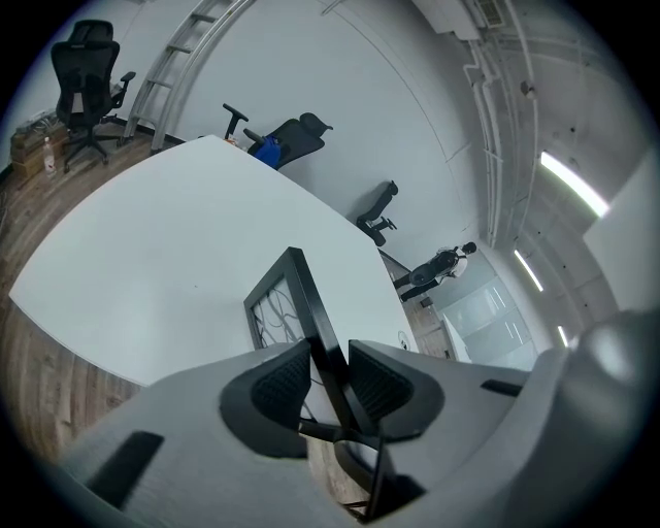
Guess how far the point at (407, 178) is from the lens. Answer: Roughly 7 feet.
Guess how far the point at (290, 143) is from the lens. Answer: Roughly 4 feet.
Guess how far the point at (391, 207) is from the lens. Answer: Roughly 9 feet.
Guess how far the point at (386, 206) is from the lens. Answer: Roughly 8 feet.
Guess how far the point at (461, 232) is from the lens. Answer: Roughly 12 feet.
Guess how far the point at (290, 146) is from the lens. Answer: Roughly 3 feet.
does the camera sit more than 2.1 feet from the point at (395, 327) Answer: No.
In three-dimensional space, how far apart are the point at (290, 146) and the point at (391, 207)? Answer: Roughly 7 feet.
